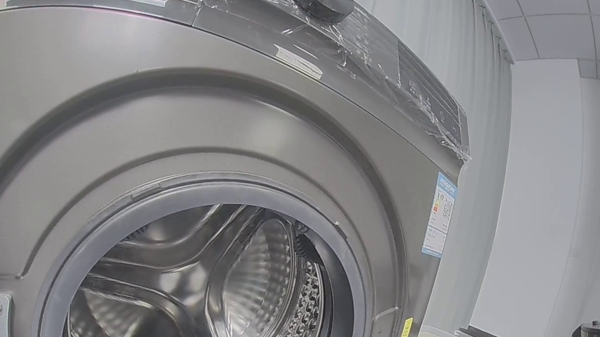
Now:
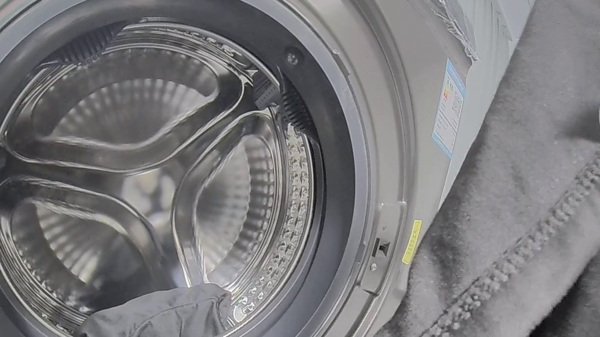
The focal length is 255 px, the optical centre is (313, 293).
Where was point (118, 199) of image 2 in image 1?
[158, 291]
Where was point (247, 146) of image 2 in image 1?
[266, 229]
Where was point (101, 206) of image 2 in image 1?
[144, 295]
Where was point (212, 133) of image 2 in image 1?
[235, 226]
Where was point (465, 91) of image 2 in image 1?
[456, 192]
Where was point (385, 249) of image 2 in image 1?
out of view
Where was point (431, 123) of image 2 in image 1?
[421, 240]
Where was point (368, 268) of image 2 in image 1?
out of view
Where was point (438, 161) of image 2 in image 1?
[427, 266]
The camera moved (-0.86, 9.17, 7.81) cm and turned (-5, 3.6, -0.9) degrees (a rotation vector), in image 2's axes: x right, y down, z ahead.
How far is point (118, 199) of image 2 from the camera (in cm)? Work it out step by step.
In image 1: (158, 291)
Lens distortion: too large to triangulate
Depth by eye ≈ 30.4 cm
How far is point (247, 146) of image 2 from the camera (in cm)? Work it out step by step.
In image 1: (266, 229)
Lens distortion: too large to triangulate
Depth by eye ≈ 41.8 cm
